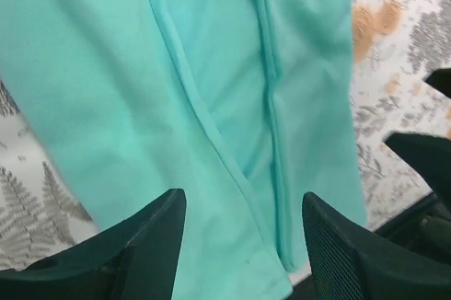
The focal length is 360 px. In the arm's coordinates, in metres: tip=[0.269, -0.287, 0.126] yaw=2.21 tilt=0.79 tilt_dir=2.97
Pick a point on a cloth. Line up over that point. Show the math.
Cloth: at (180, 59)
Going straight down, the gripper lands at: (144, 135)
Offset right in the picture ≈ 0.025 m
Offset up in the picture ≈ 0.046 m
Picture right, in the arm's axes = (cos(yaw), sin(yaw)) = (cos(2.21), sin(2.21)) = (-0.597, 0.803)
Picture up, in the arm's axes = (-sin(yaw), cos(yaw)) = (-0.803, -0.597)
Move = offset right × picture right + offset up × picture up = 0.025 × (-0.597, 0.803) + 0.046 × (-0.803, -0.597) = (-0.052, -0.007) m
New position = tip + move = (0.269, -0.287) + (-0.052, -0.007) = (0.217, -0.294) m
Distance to move = √((-0.052)² + (-0.007)²) = 0.052 m
Lined up to begin with (within 0.02 m)? 0.052 ≥ 0.02, so no
